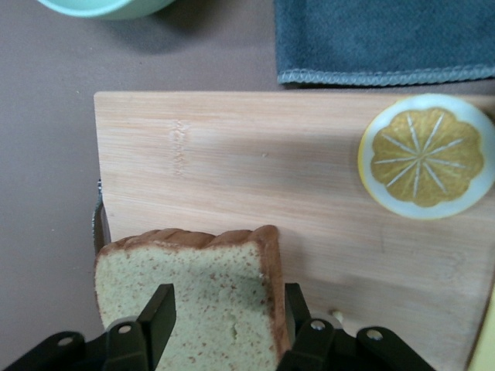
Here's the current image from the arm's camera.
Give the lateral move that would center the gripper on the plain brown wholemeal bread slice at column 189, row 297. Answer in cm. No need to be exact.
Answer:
left by 3 centimetres
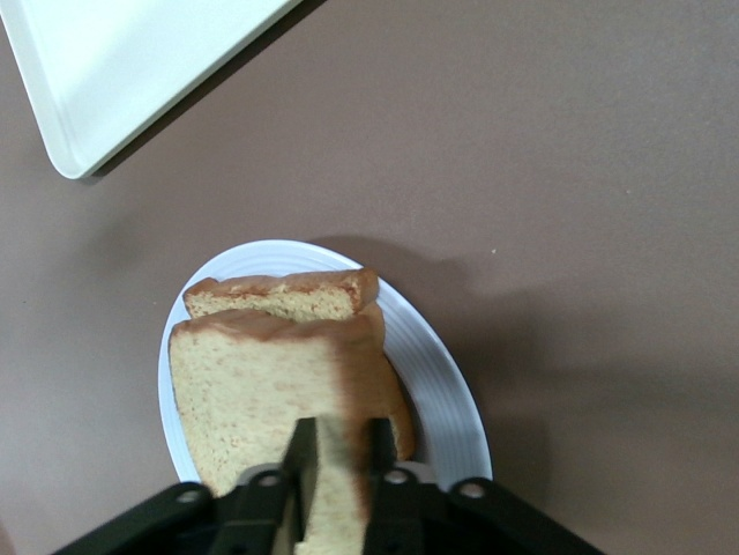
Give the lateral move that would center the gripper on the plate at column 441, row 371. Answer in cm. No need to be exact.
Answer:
right by 4 centimetres
